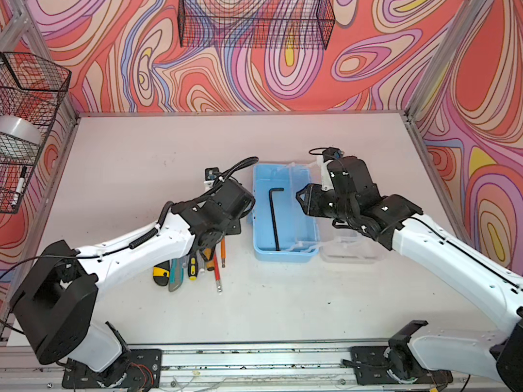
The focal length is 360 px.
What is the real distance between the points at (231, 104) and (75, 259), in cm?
87.9
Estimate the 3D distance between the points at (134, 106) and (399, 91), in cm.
92.7
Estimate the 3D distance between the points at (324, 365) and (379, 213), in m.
0.41
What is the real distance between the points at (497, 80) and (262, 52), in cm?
62.4
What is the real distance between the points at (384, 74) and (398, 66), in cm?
4.7
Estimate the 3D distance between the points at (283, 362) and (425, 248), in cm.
43.3
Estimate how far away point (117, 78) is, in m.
1.17
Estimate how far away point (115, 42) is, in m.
1.07
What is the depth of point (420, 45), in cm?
109.0
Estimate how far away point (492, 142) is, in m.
0.90
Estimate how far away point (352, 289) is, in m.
0.86
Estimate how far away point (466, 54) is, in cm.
101.7
